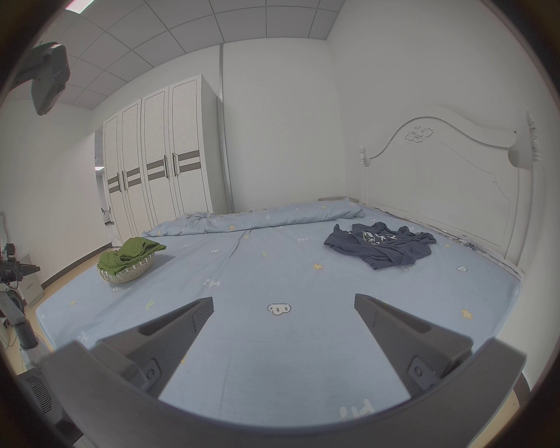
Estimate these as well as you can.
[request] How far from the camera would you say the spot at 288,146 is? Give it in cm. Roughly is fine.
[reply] 177 centimeters
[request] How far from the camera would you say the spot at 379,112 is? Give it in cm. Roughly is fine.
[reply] 93 centimeters
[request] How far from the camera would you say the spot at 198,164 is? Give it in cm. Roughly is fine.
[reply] 130 centimeters
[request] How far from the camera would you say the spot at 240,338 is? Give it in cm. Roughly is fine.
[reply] 25 centimeters
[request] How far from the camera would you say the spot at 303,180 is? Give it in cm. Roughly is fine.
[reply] 190 centimeters
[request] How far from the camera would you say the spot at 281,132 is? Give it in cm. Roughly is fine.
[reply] 171 centimeters
